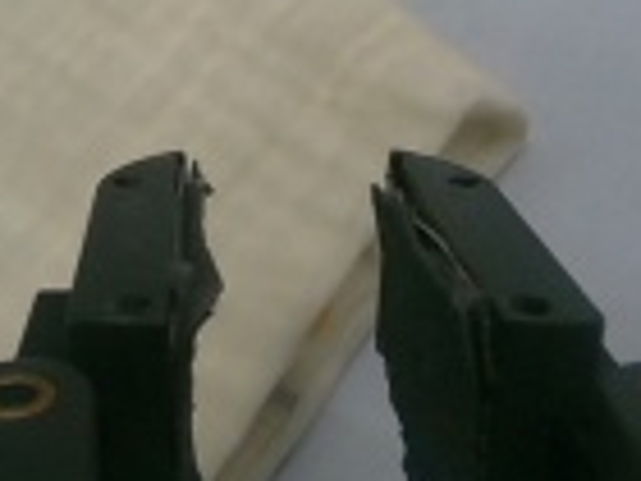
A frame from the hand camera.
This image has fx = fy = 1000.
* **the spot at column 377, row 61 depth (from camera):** 165 mm
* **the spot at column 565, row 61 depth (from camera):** 172 mm
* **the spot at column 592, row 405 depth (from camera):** 76 mm
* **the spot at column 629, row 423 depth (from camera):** 72 mm
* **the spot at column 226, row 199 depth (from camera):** 155 mm
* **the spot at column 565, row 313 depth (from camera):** 77 mm
